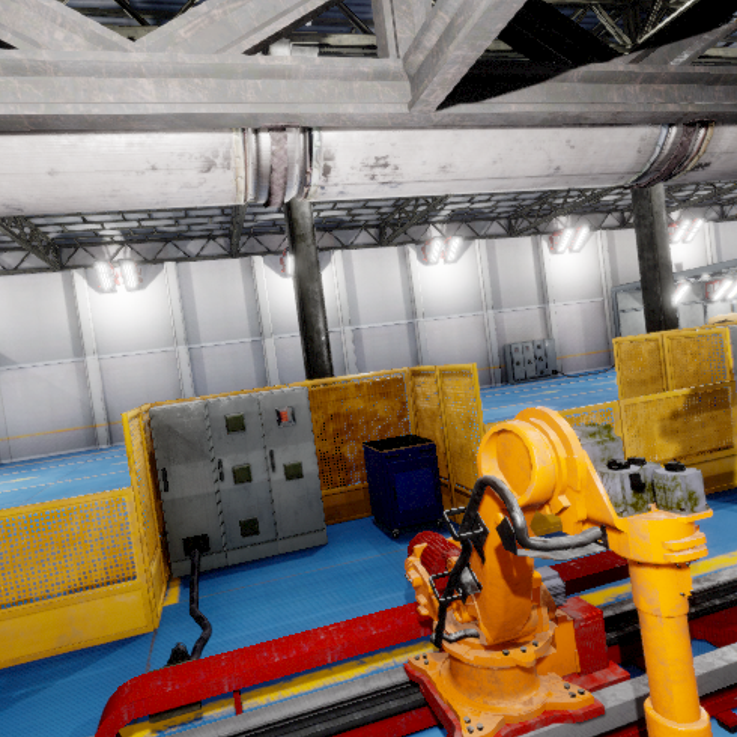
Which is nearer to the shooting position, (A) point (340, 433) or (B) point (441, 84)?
(B) point (441, 84)

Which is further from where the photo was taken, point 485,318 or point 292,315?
point 485,318

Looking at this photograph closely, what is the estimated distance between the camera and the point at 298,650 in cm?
315

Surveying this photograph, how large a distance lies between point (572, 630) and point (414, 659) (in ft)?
3.28

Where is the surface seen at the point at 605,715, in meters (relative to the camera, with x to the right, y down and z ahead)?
(1.31, 1.94, 2.76)

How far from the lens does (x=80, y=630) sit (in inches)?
177

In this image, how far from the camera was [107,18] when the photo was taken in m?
8.49

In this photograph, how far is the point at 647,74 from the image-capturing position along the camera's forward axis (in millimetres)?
2232

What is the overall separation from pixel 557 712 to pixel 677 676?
4.31 ft

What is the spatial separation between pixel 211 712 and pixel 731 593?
13.5 feet

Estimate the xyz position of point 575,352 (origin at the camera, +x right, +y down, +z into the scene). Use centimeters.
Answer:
(1169, -87, 2874)

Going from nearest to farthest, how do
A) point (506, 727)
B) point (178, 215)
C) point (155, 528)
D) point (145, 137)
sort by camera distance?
point (145, 137)
point (506, 727)
point (155, 528)
point (178, 215)

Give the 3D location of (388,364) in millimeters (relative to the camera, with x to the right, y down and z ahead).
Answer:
(928, -168, 25073)

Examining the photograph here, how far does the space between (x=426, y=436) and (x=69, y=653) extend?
523 cm

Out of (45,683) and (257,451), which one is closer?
(45,683)

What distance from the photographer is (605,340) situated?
96.5 feet

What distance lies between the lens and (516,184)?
2.41 metres

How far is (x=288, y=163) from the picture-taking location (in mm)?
1907

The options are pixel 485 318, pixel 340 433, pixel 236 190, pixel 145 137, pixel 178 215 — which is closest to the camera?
pixel 145 137

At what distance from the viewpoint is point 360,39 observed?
8753 millimetres

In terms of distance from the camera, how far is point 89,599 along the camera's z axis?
14.8ft

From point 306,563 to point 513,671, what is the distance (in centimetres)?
376

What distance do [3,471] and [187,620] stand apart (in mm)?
17027
